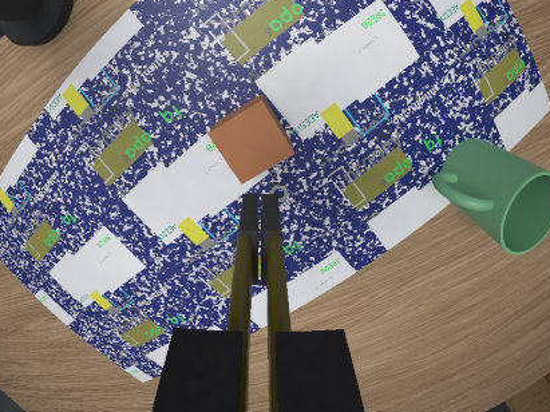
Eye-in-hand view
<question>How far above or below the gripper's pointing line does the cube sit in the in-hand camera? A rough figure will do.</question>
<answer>up by 5 mm</answer>
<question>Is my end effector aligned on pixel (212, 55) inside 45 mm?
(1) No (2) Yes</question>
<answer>(1) No</answer>
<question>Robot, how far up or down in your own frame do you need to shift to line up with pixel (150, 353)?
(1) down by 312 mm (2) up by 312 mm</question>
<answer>(1) down by 312 mm</answer>
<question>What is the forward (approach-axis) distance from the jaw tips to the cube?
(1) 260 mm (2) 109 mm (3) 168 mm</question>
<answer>(2) 109 mm</answer>
